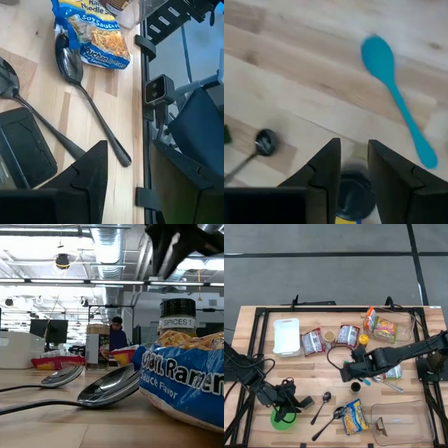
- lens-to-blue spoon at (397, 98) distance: 251 mm.
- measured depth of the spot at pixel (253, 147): 310 mm.
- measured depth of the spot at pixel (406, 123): 256 mm.
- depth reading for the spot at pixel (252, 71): 302 mm.
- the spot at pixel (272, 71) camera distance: 294 mm.
